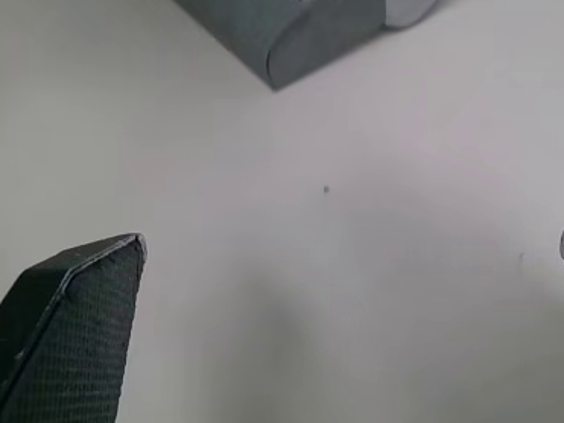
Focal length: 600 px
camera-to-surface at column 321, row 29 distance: 8.8 inches
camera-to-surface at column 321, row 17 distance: 8.6 inches
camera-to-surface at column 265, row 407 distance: 5.8 inches
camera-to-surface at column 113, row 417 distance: 3.4 inches
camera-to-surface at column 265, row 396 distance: 5.9 inches
